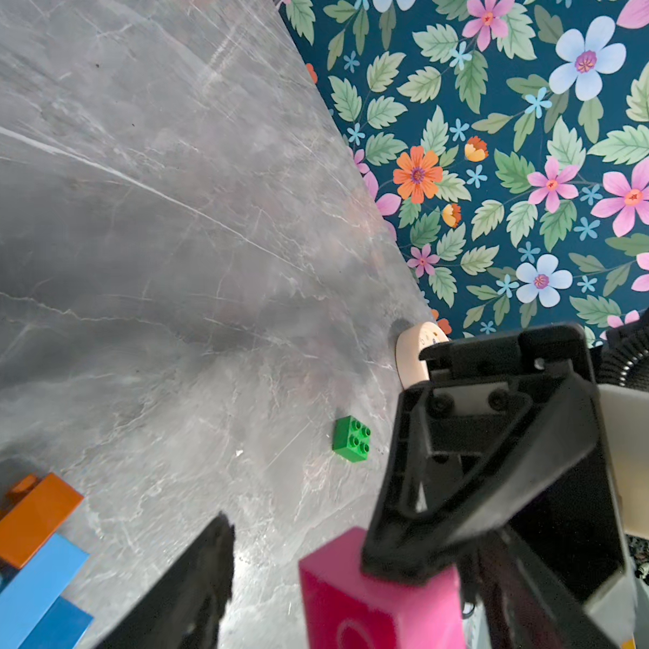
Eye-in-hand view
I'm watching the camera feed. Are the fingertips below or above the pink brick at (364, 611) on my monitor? above
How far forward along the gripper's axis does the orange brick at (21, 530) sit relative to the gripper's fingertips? 4.0 centimetres
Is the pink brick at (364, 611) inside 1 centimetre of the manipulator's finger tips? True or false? false
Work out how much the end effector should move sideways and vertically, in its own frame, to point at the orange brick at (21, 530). left by 14.7 centimetres, then down by 5.6 centimetres
